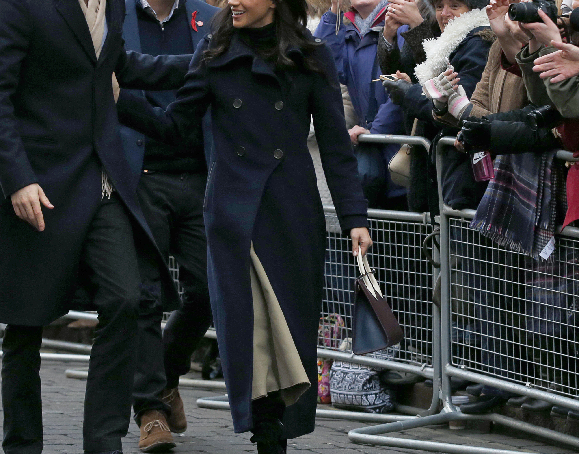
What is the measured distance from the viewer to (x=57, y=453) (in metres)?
12.4

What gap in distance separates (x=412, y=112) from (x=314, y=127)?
2.23 metres

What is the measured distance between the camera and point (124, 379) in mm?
10743

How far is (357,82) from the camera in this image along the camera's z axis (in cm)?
1565

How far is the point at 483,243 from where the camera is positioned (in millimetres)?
13294

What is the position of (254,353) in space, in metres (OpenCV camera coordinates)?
(-0.13, 0.48, 10.93)

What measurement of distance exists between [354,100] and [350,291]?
1.38 meters

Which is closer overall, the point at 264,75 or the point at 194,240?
the point at 264,75

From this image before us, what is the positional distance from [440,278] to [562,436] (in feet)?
3.89

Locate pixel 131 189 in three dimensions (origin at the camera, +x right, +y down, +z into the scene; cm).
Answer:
(-61, -15, 1112)

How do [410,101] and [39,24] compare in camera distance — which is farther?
[410,101]

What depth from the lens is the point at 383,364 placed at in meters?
14.6

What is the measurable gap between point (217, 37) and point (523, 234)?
6.29 ft

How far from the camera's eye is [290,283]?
1111cm

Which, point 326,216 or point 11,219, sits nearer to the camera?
point 11,219

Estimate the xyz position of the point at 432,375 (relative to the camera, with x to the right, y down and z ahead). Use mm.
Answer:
(705, 731, 14057)

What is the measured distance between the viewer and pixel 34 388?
1091 cm

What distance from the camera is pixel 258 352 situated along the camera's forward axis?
35.9 feet

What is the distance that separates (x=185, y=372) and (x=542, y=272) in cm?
196

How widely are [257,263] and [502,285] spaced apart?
2375 mm

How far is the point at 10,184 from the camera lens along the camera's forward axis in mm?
10378
